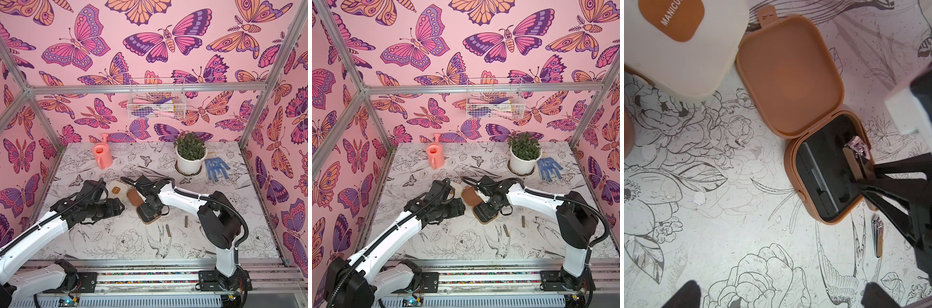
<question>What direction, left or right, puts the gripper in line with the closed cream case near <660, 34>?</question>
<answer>left</answer>
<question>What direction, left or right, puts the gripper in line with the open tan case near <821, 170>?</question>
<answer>right</answer>
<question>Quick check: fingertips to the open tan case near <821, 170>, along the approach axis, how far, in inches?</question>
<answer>6.3</answer>
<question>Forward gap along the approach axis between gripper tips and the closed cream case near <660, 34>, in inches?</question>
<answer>5.1</answer>
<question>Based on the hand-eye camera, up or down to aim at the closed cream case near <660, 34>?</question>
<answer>up</answer>
